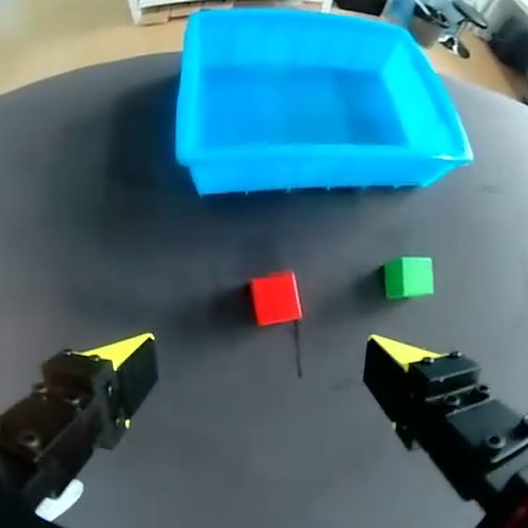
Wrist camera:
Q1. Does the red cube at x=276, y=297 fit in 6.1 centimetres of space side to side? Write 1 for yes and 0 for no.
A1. 1

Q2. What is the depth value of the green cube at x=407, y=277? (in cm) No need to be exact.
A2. Depth: 20 centimetres.

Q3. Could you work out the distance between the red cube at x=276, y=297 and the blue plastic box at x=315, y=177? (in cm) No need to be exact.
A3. The distance is about 10 centimetres.

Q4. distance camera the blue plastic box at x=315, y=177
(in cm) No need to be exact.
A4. 22 centimetres from the camera.

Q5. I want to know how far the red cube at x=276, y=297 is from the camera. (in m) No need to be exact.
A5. That's 0.19 metres.

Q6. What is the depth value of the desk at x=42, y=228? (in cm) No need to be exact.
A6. The depth is 21 centimetres.

